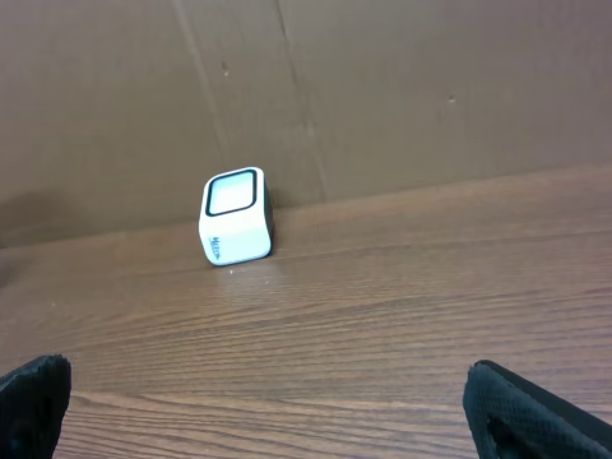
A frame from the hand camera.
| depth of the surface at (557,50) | 502 mm. |
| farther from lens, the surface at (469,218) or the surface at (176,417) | The surface at (469,218). |
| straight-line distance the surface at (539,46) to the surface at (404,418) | 454 mm. |
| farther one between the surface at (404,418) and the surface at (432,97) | The surface at (432,97). |
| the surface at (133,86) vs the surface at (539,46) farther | The surface at (133,86). |
